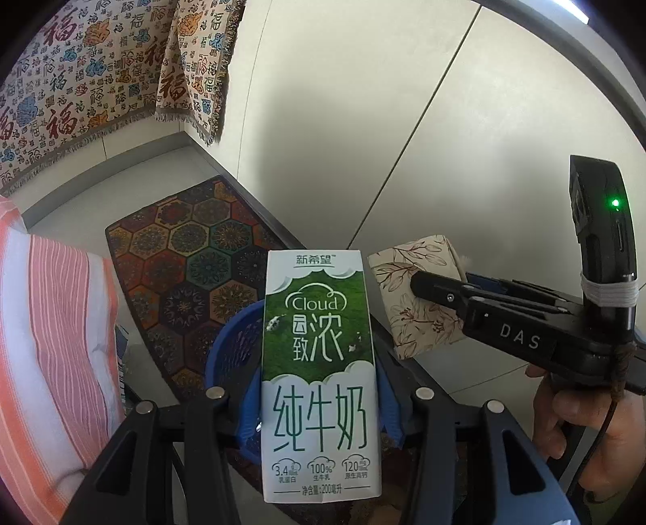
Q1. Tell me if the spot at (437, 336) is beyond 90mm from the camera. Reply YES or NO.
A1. YES.

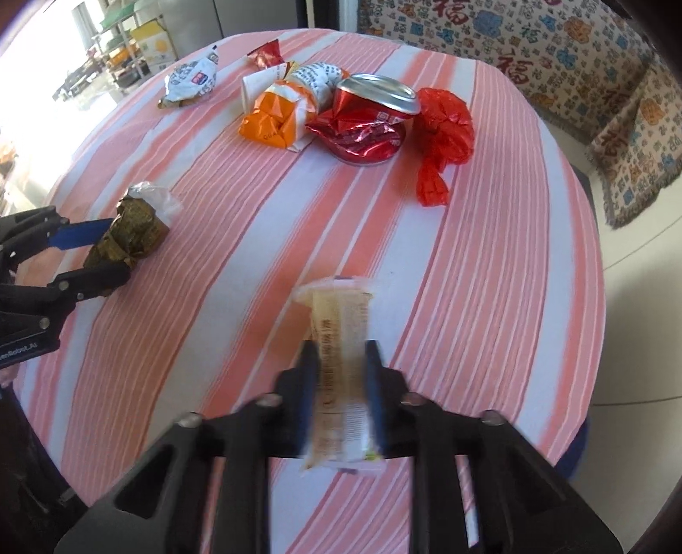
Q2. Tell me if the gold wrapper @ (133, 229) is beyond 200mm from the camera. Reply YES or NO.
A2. NO.

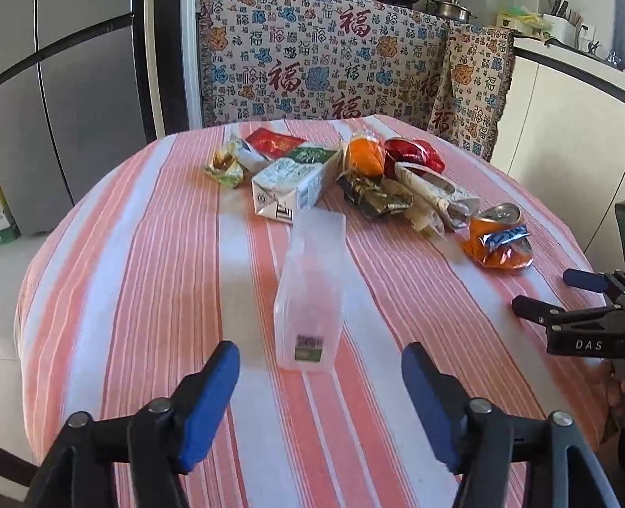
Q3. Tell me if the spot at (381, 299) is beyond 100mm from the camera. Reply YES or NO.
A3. YES.

